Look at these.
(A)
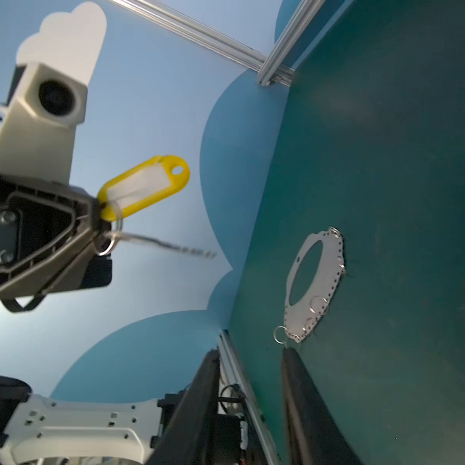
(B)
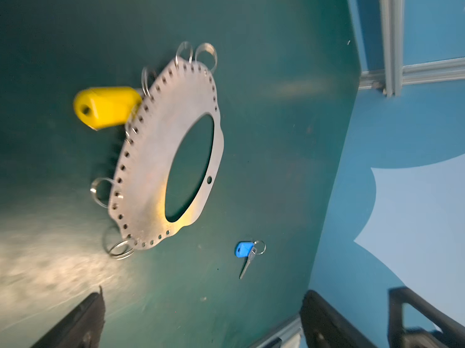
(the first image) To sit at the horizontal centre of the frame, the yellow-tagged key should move right.
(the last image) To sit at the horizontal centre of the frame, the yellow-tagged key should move right.
